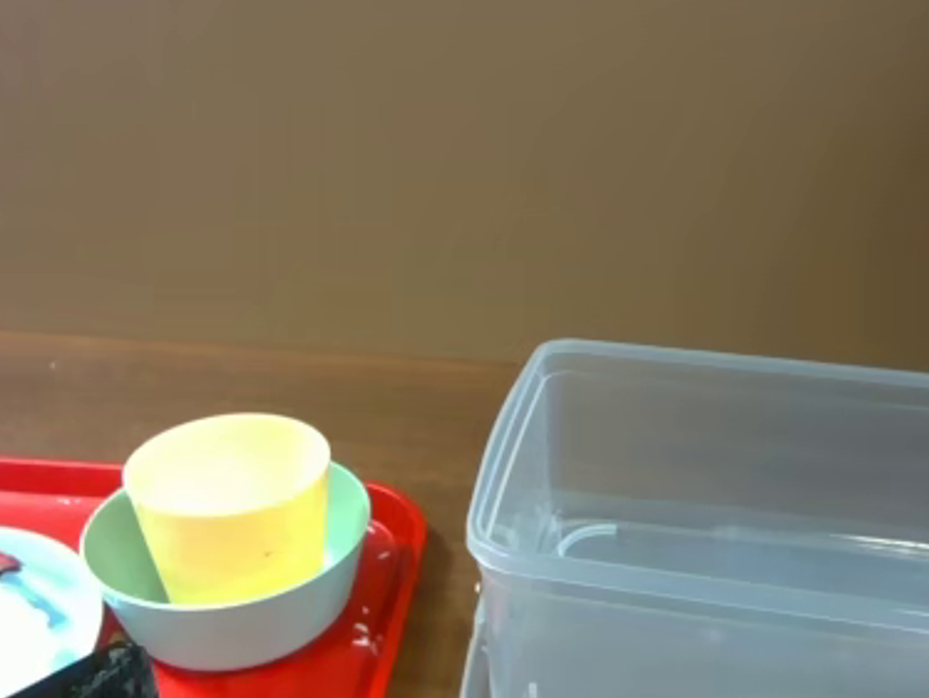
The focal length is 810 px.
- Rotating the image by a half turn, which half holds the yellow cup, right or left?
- right
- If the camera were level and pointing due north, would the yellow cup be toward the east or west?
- west
